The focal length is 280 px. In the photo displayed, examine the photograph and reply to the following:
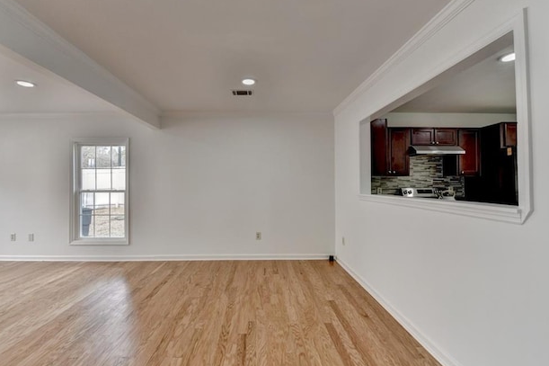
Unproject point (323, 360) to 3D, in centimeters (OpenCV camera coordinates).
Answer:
(35, 127, 198)

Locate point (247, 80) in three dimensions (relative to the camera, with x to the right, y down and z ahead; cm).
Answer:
(-31, -117, 315)

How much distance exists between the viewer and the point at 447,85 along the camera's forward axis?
3.37m

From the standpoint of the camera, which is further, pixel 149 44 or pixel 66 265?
pixel 66 265

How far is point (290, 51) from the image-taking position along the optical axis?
8.13 feet

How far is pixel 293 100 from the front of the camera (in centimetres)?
396

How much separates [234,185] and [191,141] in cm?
104

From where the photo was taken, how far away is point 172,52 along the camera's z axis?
97.2 inches

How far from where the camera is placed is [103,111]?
14.7 feet

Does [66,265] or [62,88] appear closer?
[62,88]

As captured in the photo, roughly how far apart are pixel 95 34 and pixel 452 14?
102 inches

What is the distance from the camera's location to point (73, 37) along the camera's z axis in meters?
2.19

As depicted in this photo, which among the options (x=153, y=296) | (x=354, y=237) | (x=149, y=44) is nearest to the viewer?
(x=149, y=44)

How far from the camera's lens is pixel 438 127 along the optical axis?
15.3ft

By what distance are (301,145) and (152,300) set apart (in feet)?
10.3

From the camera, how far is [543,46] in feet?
4.24

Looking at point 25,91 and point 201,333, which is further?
point 25,91

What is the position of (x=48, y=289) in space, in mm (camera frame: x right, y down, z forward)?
(-2753, 1294, 3309)

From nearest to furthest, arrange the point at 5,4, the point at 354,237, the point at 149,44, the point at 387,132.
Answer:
1. the point at 5,4
2. the point at 149,44
3. the point at 354,237
4. the point at 387,132

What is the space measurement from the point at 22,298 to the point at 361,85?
459 centimetres

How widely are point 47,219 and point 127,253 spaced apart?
1445mm

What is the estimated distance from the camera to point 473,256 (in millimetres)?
1722

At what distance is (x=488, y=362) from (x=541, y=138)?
4.19 ft
